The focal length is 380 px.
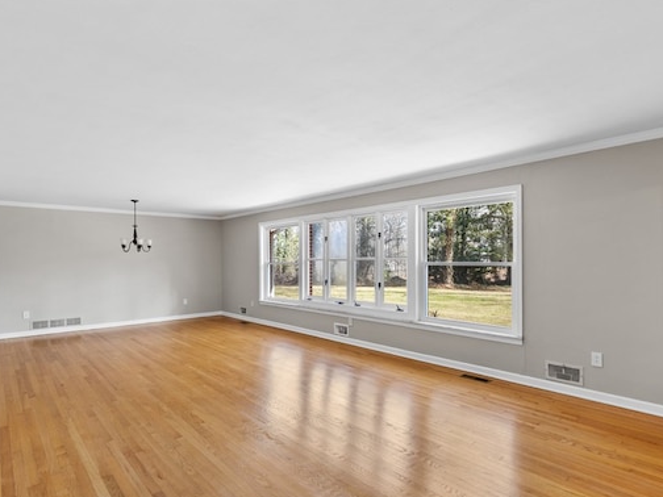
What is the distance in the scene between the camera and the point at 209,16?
5.72 feet

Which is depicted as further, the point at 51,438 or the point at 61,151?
the point at 61,151

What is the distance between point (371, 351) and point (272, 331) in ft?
7.63

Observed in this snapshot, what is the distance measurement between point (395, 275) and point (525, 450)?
314 cm

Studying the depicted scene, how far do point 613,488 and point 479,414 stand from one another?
1.15 m

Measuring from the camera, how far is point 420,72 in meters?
2.26

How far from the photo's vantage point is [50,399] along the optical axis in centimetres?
377

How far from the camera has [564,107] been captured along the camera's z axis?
2.76 meters

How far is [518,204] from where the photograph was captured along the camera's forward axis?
417 centimetres

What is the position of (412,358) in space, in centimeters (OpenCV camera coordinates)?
(111, 150, 511)

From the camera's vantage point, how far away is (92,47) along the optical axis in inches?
79.1

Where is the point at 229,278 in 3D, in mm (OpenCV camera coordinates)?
(-2424, 716, 9156)

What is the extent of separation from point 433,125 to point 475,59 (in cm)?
103

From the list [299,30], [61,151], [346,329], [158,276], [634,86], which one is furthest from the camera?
[158,276]

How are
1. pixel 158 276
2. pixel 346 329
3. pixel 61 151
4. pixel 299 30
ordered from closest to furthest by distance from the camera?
pixel 299 30, pixel 61 151, pixel 346 329, pixel 158 276

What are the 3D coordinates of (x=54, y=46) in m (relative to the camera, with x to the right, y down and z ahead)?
(-1.40, -1.02, 2.00)

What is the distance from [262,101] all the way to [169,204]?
5325 millimetres

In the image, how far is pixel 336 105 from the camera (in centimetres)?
275

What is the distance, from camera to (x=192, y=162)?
14.0 feet

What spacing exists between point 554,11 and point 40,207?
837 centimetres

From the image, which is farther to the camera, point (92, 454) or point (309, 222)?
point (309, 222)

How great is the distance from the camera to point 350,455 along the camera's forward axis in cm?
261

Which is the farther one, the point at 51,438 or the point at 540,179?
the point at 540,179
